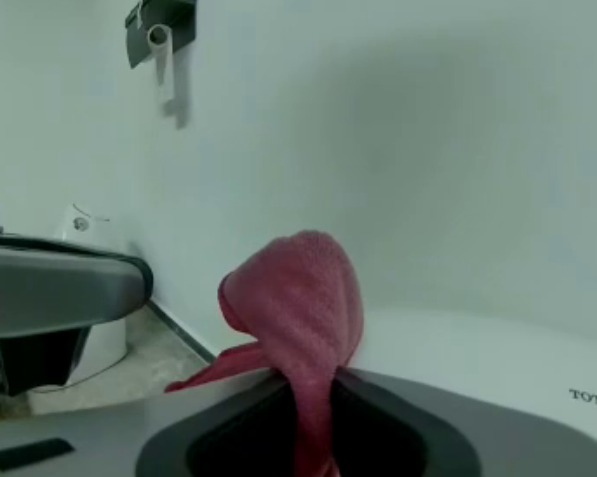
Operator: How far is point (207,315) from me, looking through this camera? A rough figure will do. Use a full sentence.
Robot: Point (207,315) sits 803 millimetres from the camera.
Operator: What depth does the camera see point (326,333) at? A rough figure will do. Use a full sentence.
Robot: Judging by eye, point (326,333) is 97 millimetres from the camera.
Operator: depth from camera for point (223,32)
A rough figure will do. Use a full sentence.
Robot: Judging by eye, point (223,32) is 417 millimetres from the camera.
